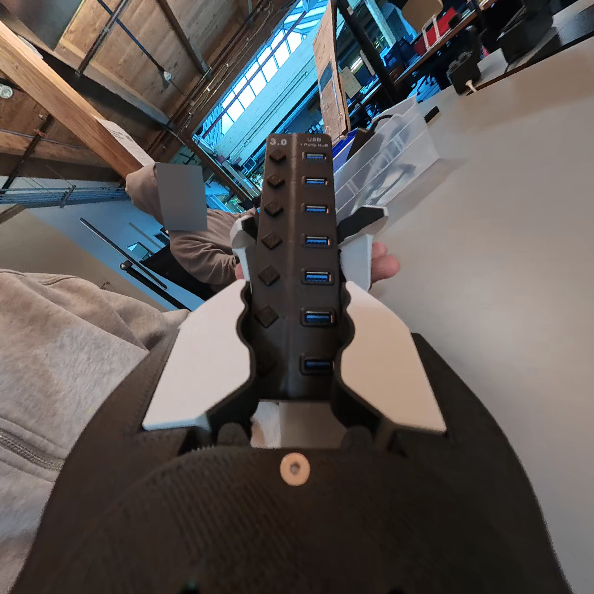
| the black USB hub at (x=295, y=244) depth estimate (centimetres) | 13.6 |
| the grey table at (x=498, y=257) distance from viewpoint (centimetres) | 19.9 |
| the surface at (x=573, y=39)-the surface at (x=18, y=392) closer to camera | surface at (x=18, y=392) |
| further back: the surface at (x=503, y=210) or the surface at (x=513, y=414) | surface at (x=503, y=210) |
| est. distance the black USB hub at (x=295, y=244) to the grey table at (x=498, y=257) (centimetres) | 17.3 |
